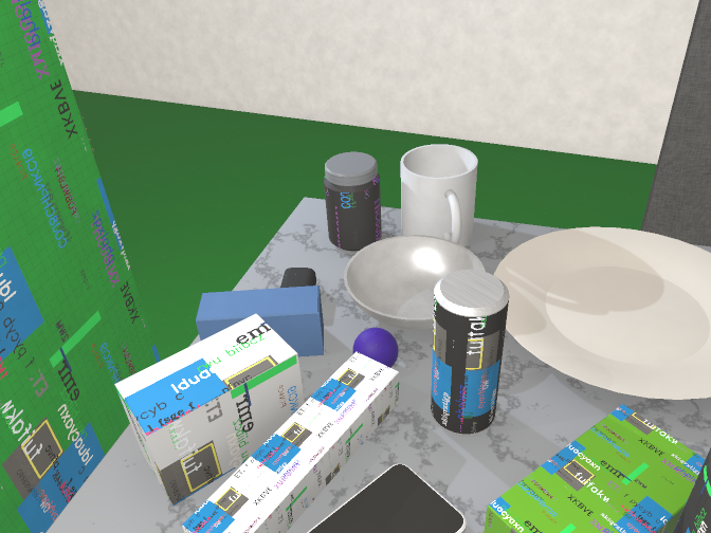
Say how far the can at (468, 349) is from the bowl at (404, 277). Looks like 0.232 metres.
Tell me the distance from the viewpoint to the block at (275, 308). 0.571 metres from the camera.
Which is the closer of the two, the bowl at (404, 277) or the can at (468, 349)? The can, I think.
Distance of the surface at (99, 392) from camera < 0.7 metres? no
